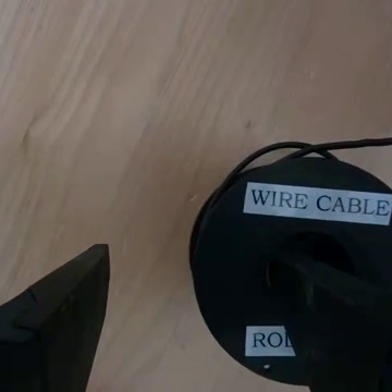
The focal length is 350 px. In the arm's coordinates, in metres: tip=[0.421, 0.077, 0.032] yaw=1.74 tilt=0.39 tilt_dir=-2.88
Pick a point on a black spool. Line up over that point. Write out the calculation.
Black spool: pixel (310, 233)
Spot straight below the gripper: (191, 260)
Error right in the image ≈ 0.034 m
Error up in the image ≈ 0.008 m
Image right, in the arm's axes = (cos(yaw), sin(yaw)) = (cos(1.74), sin(1.74)) = (-0.168, 0.986)
Image up, in the arm's axes = (-sin(yaw), cos(yaw)) = (-0.986, -0.168)
Move = error right · image right + error up · image up = 0.034 · (-0.168, 0.986) + 0.008 · (-0.986, -0.168) = (-0.014, 0.032) m
Target = tip + move = (0.421, 0.077) + (-0.014, 0.032) = (0.407, 0.109) m
Distance to move = √((-0.014)² + 0.032²) = 0.035 m
Lined up before the move (within 0.02 m)? 0.035 ≥ 0.02, so no
